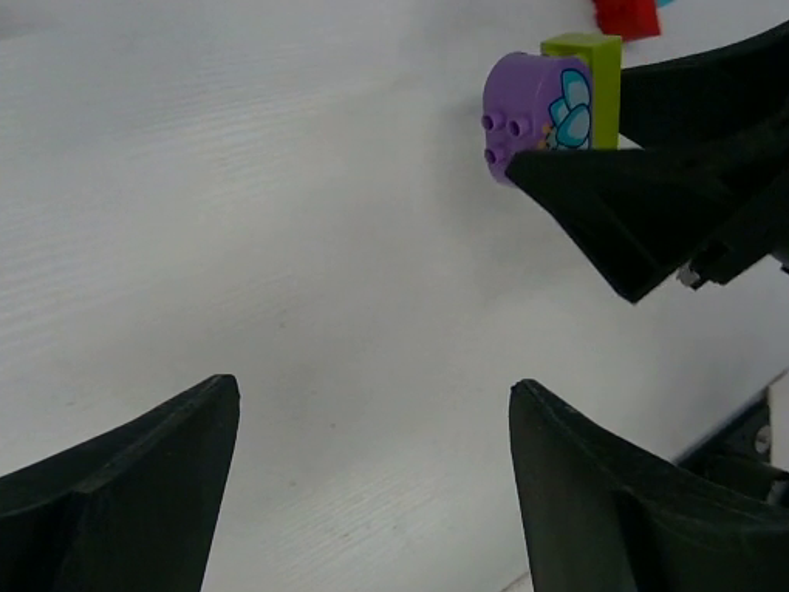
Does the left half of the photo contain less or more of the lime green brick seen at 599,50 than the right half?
less
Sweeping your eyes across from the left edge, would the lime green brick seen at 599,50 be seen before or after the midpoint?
after
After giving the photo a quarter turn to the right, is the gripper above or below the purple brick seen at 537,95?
above
